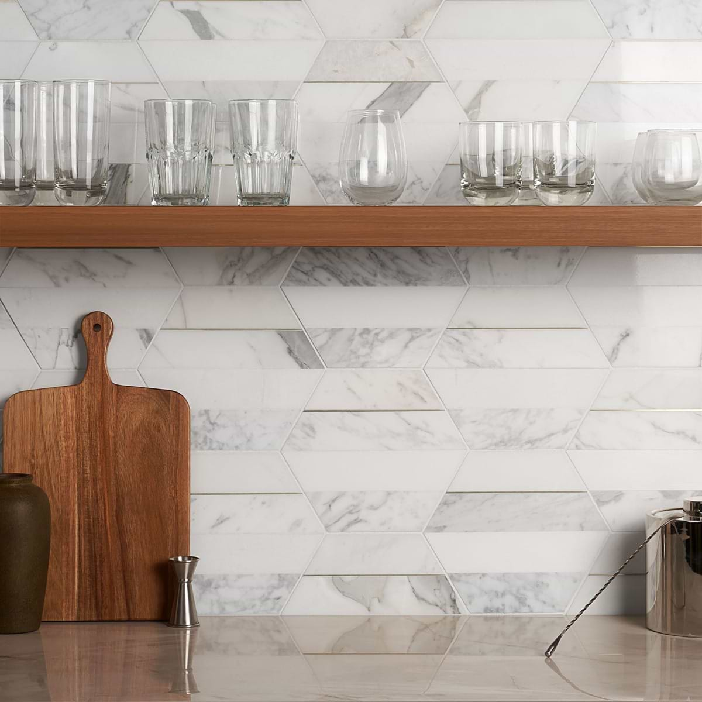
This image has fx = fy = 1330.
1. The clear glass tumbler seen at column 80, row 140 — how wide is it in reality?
approx. 0.2 ft
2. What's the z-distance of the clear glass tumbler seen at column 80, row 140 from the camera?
approx. 4.9 ft
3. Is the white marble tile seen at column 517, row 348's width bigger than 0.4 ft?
no
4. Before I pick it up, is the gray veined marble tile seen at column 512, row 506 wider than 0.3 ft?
no
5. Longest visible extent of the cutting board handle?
approx. 0.3 ft
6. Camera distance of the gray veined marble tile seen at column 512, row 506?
approx. 5.3 ft
